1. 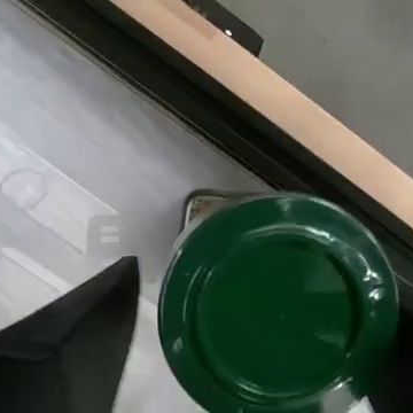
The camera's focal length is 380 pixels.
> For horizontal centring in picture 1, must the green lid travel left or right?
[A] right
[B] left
B
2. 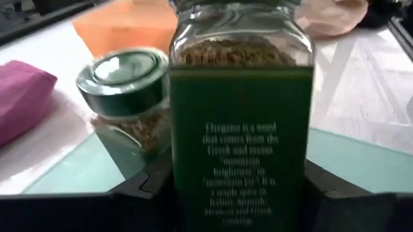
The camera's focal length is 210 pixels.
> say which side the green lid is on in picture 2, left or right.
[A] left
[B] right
A
